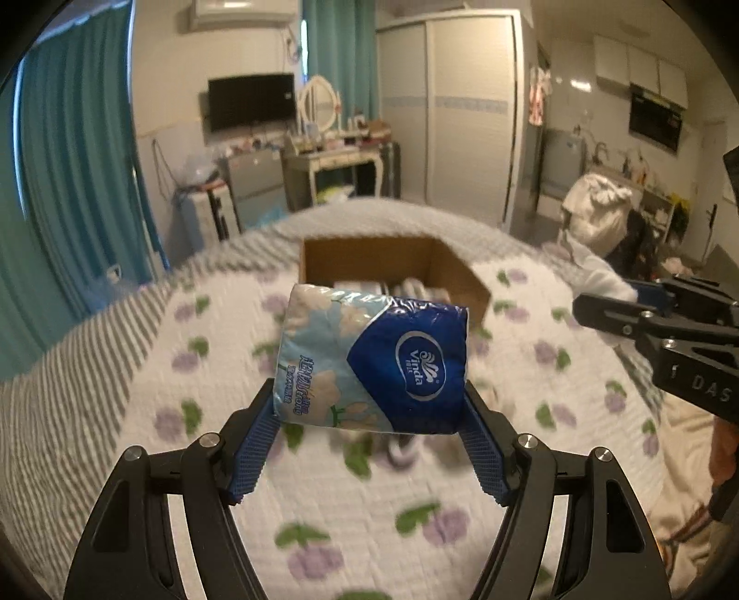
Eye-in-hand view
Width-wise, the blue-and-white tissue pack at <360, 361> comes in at 7.1 cm.
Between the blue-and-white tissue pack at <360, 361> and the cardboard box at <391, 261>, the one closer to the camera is the blue-and-white tissue pack.
